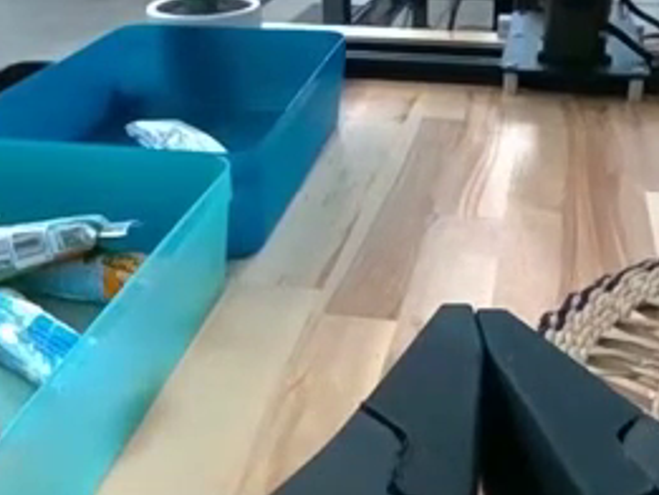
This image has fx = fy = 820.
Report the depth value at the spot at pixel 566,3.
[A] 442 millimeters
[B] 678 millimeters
B
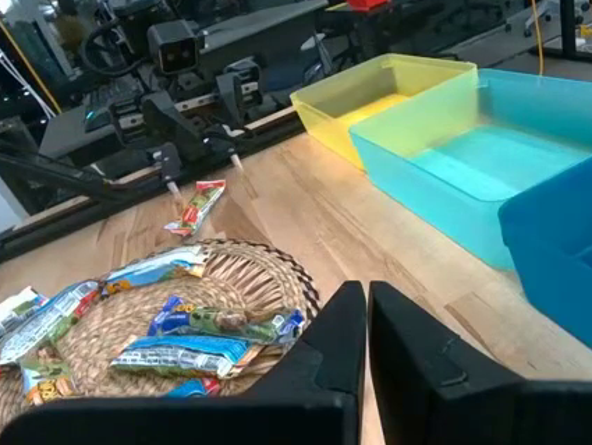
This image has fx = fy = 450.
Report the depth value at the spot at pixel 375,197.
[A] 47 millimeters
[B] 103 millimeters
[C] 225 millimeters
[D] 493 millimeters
D
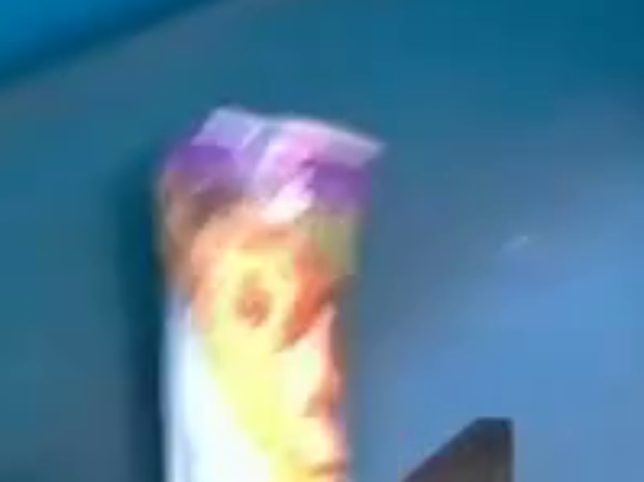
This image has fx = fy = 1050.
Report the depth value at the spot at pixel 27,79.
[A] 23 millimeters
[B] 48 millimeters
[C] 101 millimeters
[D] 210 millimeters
D
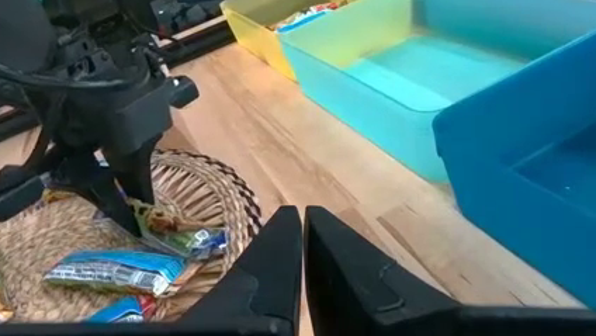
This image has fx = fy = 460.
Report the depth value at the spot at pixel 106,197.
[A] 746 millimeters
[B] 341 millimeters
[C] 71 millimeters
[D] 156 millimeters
B
